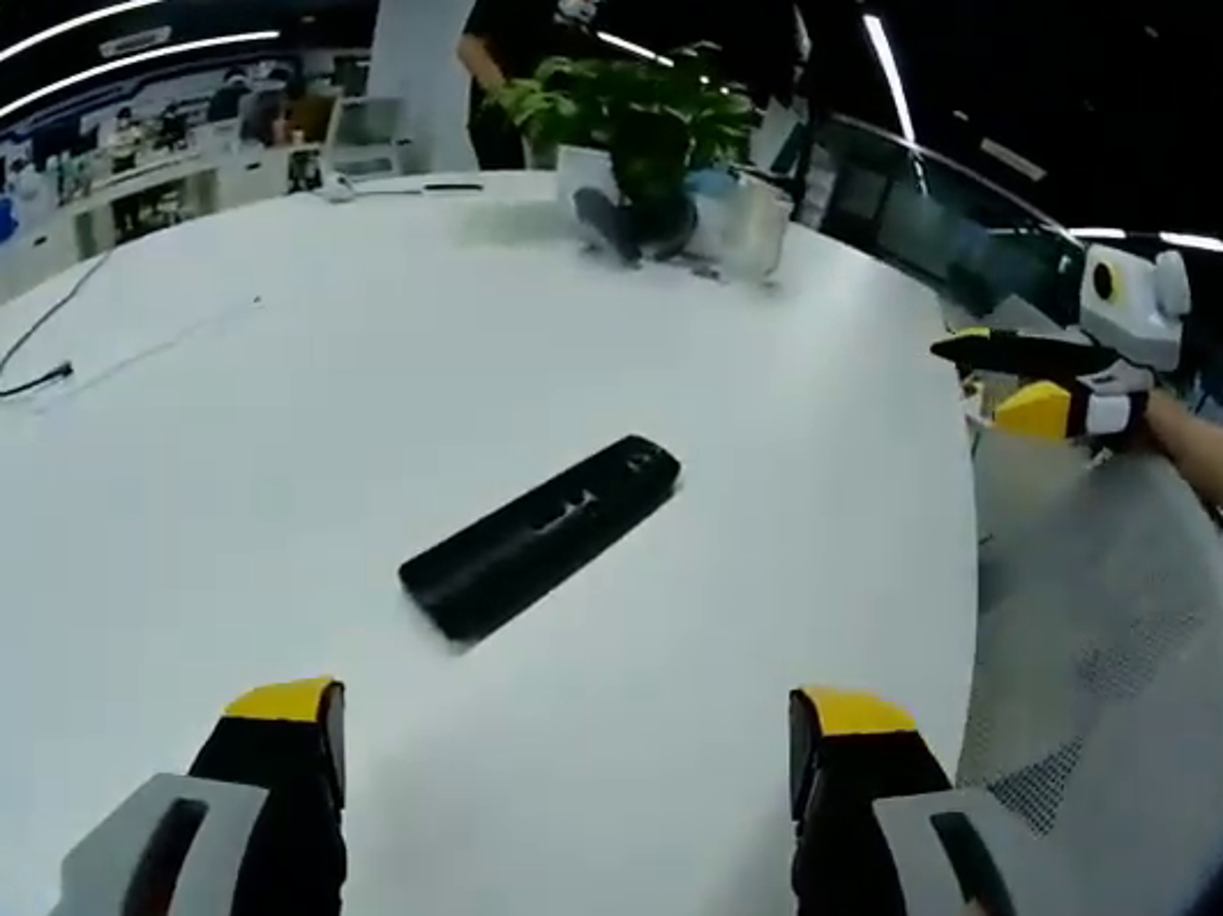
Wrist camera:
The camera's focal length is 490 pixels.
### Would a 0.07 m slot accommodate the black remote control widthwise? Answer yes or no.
Yes.

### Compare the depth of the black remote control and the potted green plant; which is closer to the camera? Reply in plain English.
Looks like the black remote control.

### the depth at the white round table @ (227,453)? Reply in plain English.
0.224 m.

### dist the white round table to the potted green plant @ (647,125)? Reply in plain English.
~0.597 m

